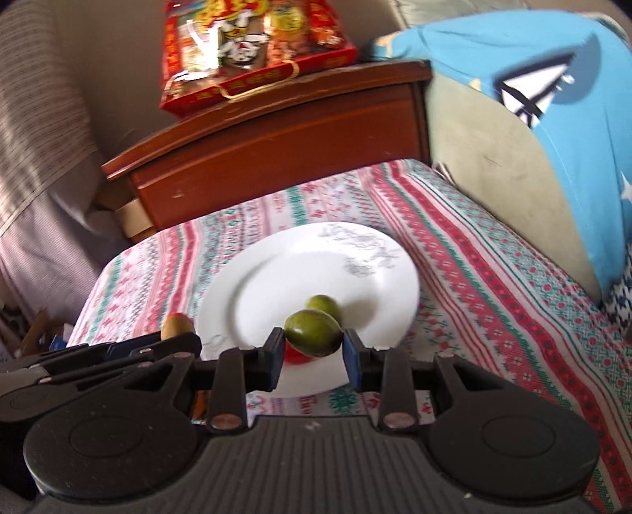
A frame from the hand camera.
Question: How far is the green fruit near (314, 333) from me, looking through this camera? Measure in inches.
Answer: 5.5 inches

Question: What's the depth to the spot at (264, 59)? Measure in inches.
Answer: 17.7 inches

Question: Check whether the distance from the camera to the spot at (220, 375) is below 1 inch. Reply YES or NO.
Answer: NO

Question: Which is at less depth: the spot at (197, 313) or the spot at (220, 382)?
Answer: the spot at (220, 382)

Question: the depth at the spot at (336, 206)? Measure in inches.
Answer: 14.8 inches

